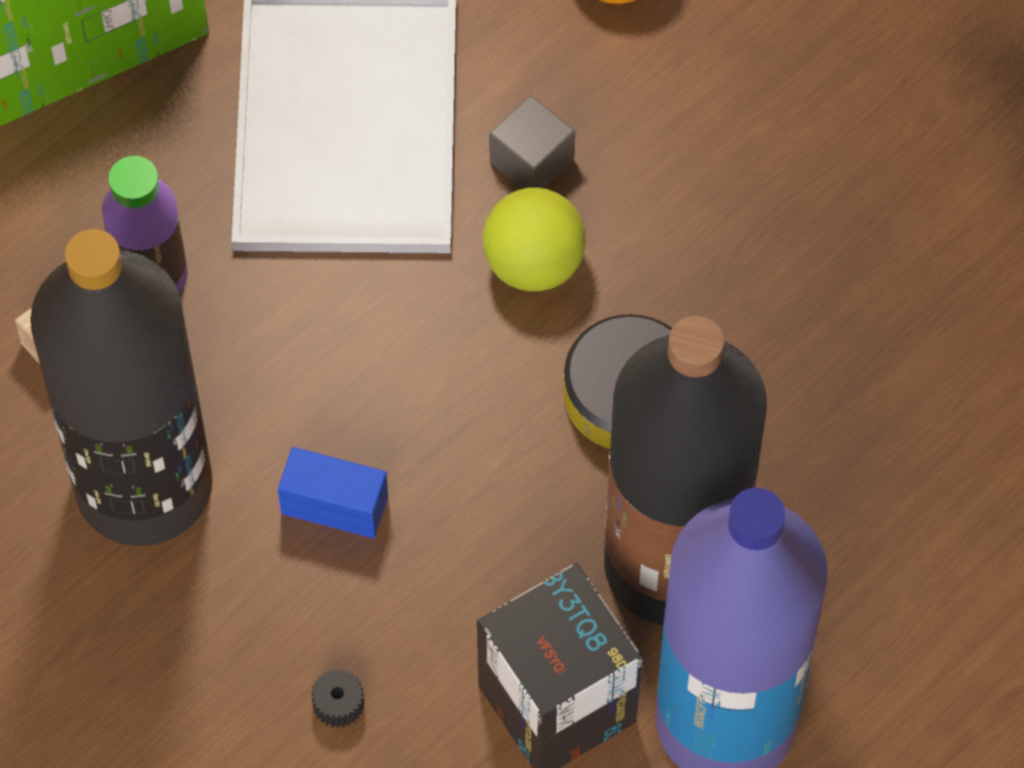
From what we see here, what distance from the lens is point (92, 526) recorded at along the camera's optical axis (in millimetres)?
2280

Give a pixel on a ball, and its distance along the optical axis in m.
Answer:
(534, 239), 2.300 m

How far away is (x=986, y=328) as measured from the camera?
7.688ft

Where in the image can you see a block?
(333,492)

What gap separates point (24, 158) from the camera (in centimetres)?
239.8

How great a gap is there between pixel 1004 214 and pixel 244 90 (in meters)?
0.51

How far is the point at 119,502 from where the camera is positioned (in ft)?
7.27

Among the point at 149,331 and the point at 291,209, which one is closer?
the point at 149,331

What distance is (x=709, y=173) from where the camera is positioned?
239.3 centimetres

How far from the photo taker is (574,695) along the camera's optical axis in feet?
6.94

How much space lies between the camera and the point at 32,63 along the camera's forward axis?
7.754 feet

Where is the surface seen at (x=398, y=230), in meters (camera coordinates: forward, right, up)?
(2.371, -0.074, 0.101)

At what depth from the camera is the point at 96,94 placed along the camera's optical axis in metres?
2.42

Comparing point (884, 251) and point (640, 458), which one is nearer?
point (640, 458)

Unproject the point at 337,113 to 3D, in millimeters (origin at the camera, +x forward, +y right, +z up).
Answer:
(2410, -116, 180)

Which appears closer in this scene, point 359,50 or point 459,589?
point 459,589

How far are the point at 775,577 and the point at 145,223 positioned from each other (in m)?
0.51

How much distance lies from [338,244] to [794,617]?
0.50m

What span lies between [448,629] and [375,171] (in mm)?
328
